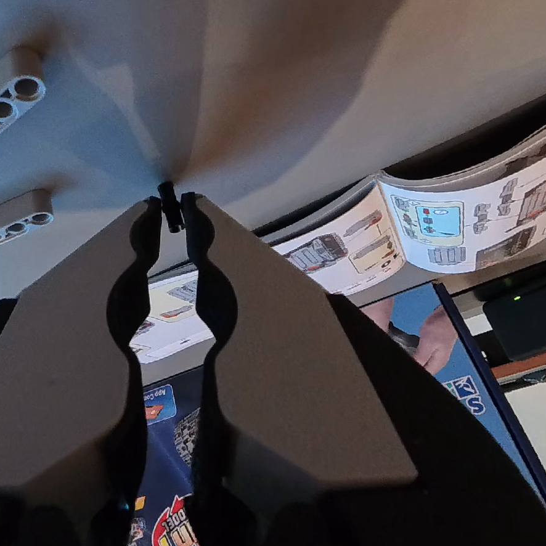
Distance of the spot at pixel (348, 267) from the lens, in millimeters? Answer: The spot at pixel (348, 267) sits about 261 mm away.
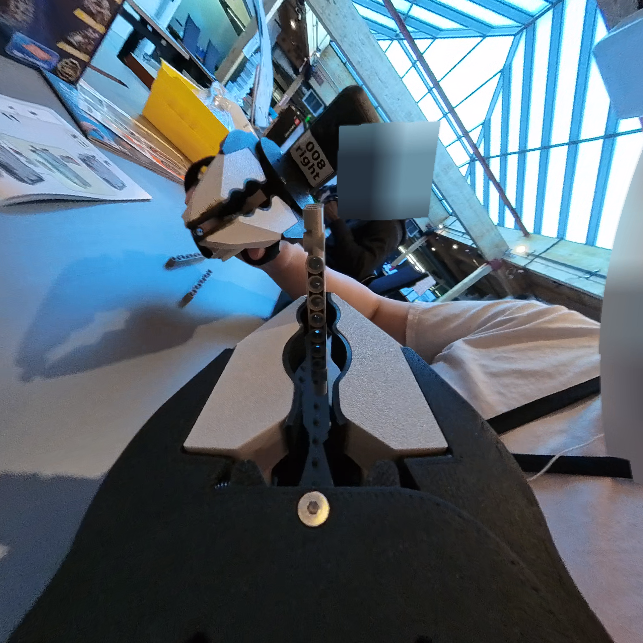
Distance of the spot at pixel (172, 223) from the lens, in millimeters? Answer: The spot at pixel (172, 223) sits about 347 mm away.
